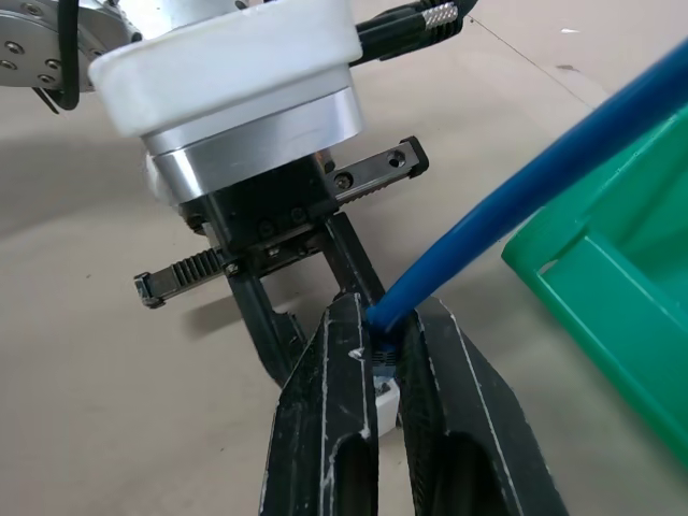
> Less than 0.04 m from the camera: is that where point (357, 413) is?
No
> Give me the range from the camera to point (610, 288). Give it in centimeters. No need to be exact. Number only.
12
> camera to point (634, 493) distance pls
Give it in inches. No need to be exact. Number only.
5
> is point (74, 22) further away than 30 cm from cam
No
